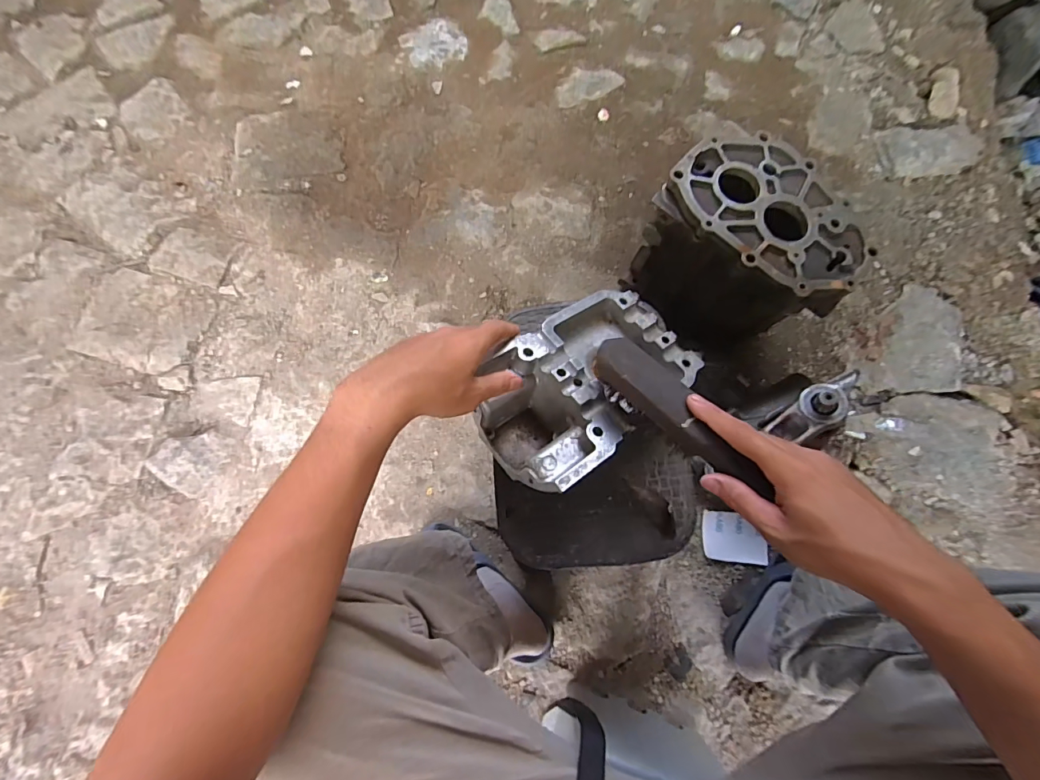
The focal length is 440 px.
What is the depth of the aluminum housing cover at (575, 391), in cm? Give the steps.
Edge pixels: (494, 459), (659, 315)
Real span ≈ 22.2 cm
Span in pixels = √((659 - 494)² + (459 - 315)²) = 219 px
Depth = focal length · real span / span in pixels = 440 · 22.2 / 219 = 44.6 cm
